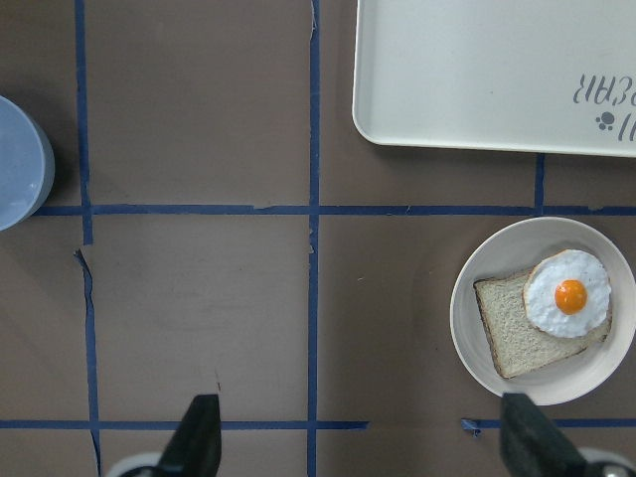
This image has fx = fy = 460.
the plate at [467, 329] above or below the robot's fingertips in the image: above
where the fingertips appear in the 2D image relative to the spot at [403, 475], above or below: above
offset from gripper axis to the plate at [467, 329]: 142 mm to the right; 75 mm down
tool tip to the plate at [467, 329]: 364 mm
